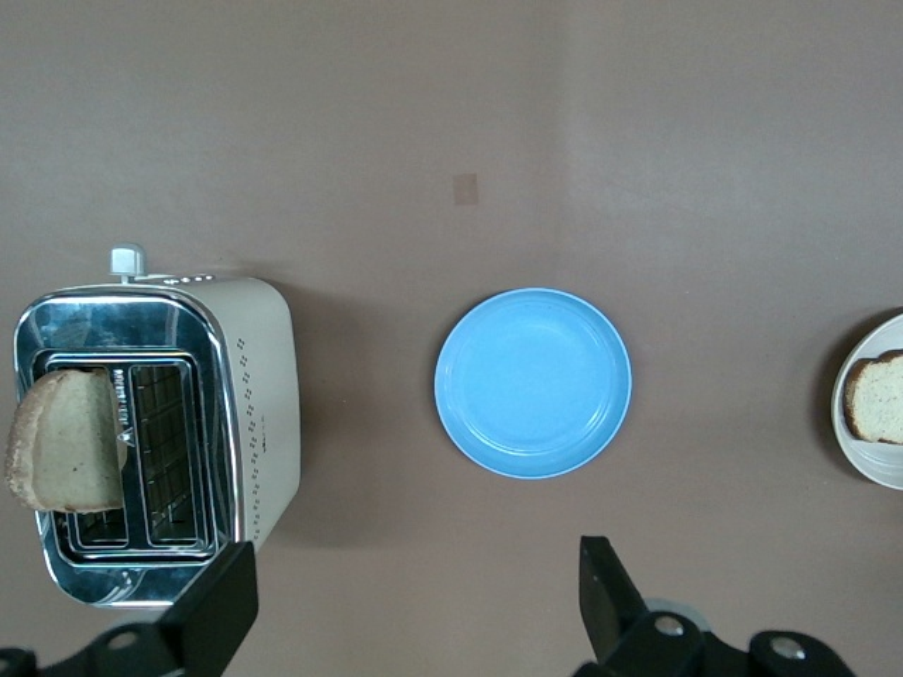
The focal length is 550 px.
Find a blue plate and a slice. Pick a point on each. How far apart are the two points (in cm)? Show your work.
Blue plate: pixel (534, 363), depth ≈ 56.3 cm
Slice: pixel (61, 444), depth ≈ 36.6 cm
Offset in the image plane ≈ 35.0 cm
Depth offset = 56.3 − 36.6 = 19.7 cm
Total distance = √(offset in the image plane² + depth offset²) = √(35.0² + 19.7²) = 40.2 cm
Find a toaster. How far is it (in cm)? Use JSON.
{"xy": [195, 349], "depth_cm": 38.0}
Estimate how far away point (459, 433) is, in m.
0.566
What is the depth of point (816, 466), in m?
0.592
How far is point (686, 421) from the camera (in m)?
0.582
